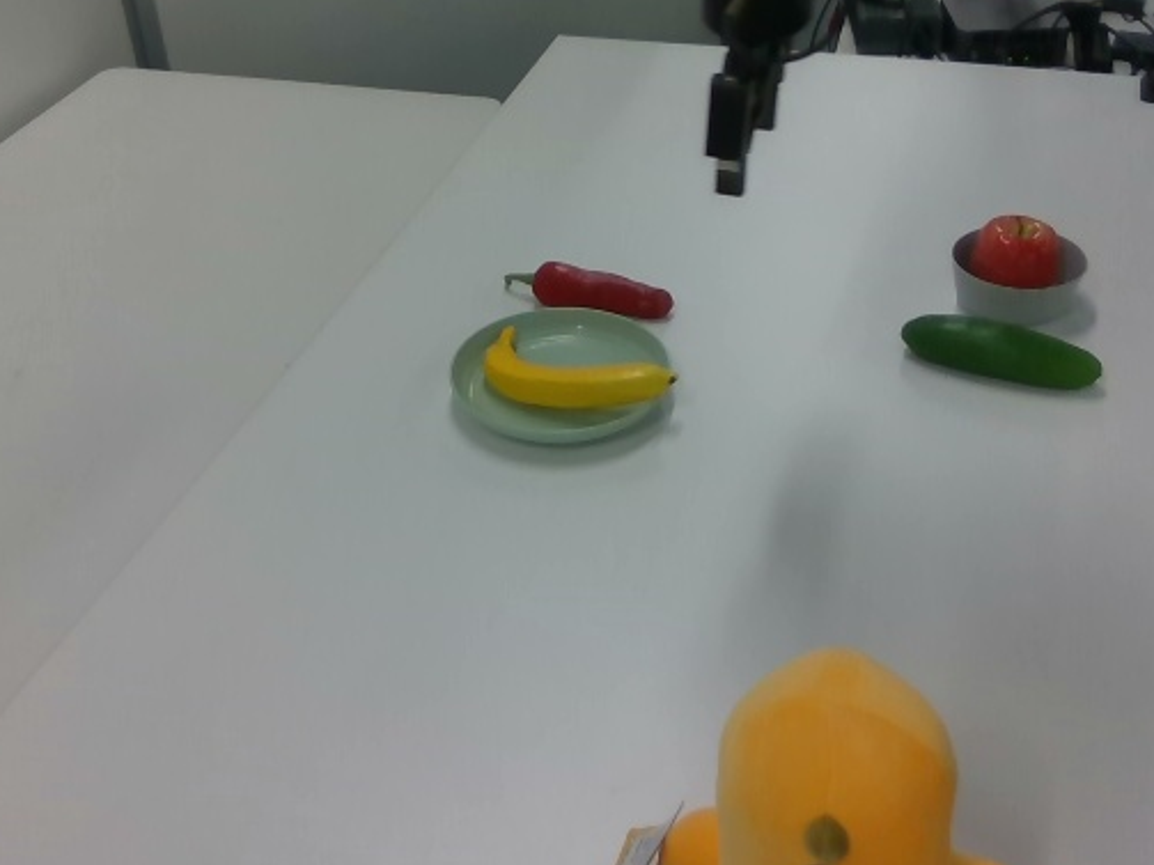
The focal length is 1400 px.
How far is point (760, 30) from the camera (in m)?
0.95
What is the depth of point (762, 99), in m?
0.98
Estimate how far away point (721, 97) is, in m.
0.95
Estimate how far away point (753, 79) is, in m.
0.97
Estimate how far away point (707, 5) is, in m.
0.96
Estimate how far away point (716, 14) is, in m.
0.95
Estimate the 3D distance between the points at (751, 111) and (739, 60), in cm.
3.8
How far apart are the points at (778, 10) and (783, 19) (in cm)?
0.9
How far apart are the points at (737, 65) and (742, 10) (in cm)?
4.1
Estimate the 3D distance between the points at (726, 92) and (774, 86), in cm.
12.6
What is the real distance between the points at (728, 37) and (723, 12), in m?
0.02
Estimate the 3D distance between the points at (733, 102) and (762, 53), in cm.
5.1
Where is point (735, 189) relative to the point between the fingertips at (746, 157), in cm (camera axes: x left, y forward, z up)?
1.7, -4.4, -3.1
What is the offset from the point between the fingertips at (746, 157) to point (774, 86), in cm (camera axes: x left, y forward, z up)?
-2.1, 0.1, 5.4
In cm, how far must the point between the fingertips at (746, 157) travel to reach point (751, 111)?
7.7
